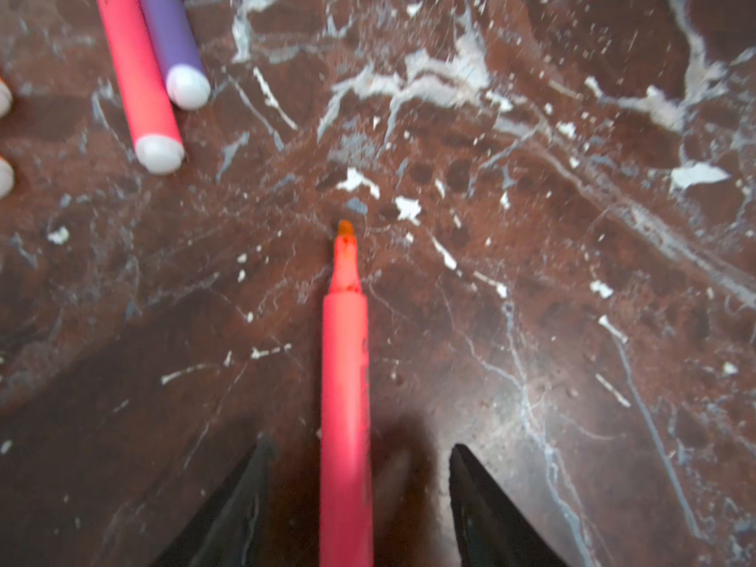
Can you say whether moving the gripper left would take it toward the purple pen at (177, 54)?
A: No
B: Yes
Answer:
B
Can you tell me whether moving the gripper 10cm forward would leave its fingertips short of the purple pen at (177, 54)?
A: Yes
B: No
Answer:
B
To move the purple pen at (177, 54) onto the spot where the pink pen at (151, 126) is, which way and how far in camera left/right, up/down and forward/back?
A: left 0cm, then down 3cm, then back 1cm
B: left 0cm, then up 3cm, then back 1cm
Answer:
A
